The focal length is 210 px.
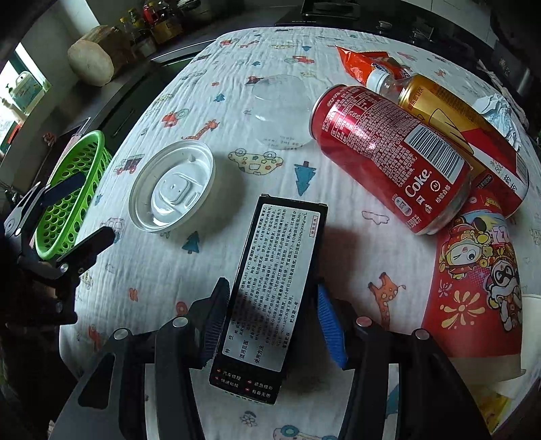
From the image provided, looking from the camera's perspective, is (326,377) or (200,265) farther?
(200,265)

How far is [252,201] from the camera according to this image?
162mm

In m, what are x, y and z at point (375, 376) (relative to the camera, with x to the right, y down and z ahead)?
(0.033, 0.046, 0.047)

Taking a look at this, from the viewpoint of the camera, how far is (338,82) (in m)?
0.200

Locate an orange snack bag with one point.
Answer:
[365, 61]

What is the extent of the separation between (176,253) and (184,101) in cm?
22.3

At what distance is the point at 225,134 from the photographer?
19.4 cm

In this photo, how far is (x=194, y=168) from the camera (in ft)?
0.609

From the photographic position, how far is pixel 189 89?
24.9cm

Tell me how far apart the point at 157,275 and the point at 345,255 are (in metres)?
0.150

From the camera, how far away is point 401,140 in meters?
0.090

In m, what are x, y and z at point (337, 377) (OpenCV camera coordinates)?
(0.046, 0.098, 0.109)

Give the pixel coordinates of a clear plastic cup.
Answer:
(282,108)

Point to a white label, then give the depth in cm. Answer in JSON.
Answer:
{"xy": [274, 288], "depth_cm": 11.1}

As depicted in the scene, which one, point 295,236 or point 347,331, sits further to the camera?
point 295,236

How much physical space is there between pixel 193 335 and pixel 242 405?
0.313 ft

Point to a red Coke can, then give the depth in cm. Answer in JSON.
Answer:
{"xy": [392, 159], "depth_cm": 9.5}

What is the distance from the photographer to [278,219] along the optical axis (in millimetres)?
123

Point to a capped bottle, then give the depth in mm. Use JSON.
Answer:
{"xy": [380, 81], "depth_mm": 137}

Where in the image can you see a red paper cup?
(480,278)

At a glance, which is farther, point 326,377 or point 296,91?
point 296,91

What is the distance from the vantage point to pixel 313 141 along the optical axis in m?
0.172

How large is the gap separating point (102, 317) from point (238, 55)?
437 millimetres
